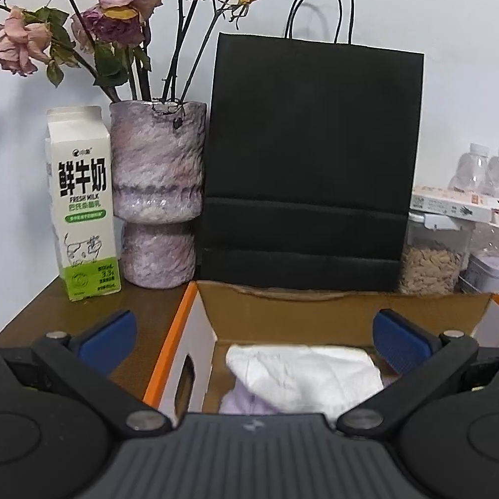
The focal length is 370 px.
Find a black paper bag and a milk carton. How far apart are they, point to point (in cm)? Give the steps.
Black paper bag: at (311, 163), depth ~ 42.7 cm
Milk carton: at (83, 207), depth ~ 39.6 cm
Offset across the image ~ 26.9 cm
Depth offset = 42.7 - 39.6 = 3.1 cm
Distance = sqrt(offset across the image**2 + depth offset**2) = sqrt(26.9**2 + 3.1**2) = 27.1 cm
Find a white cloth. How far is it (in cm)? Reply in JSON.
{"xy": [306, 374], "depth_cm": 22.8}
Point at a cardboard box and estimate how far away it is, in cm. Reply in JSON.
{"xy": [185, 327], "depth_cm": 28.0}
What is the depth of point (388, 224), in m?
0.438
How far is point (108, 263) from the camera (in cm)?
43.3
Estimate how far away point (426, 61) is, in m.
0.486
